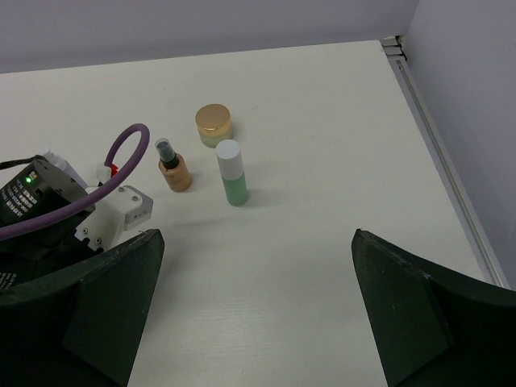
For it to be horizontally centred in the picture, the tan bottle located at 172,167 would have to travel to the right.
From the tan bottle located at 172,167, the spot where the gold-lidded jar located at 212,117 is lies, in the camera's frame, 1.8 inches to the right, 3.2 inches up and 2.3 inches forward.
